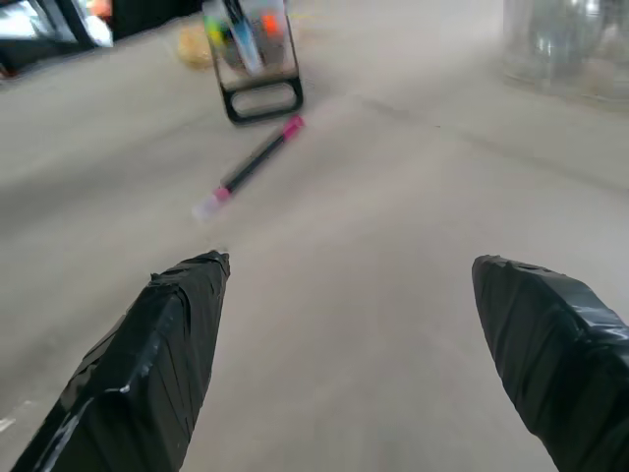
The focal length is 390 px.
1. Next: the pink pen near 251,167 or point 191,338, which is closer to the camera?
point 191,338
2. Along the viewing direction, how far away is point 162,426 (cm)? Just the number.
6.0
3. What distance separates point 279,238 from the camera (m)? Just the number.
0.251
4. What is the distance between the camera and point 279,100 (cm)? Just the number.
38.0
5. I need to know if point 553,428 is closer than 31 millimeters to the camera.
nope
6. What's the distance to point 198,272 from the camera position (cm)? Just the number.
8.3
